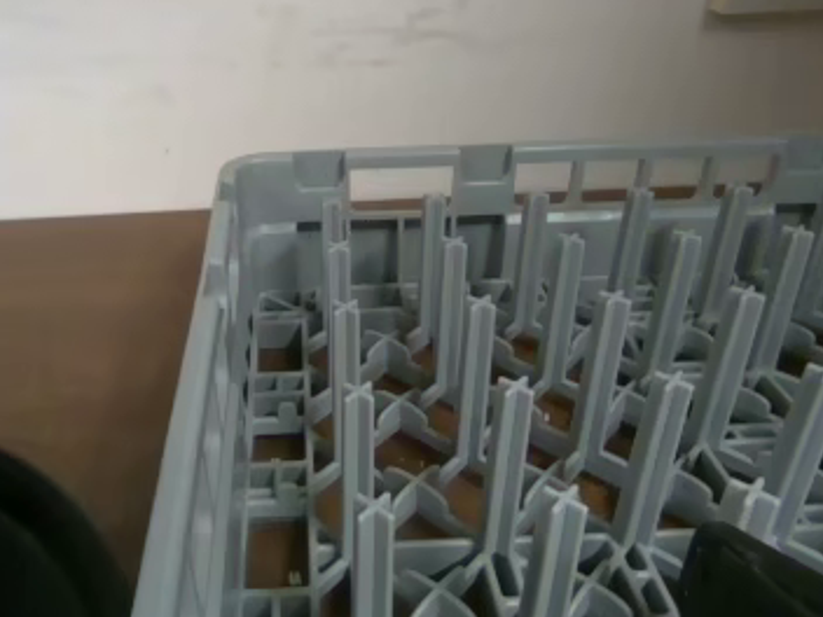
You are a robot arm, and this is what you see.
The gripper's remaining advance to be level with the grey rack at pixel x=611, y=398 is 20.4 cm.
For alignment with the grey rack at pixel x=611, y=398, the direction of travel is right.
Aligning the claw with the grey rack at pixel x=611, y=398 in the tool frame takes 13.2 cm right and 11.1 cm down.
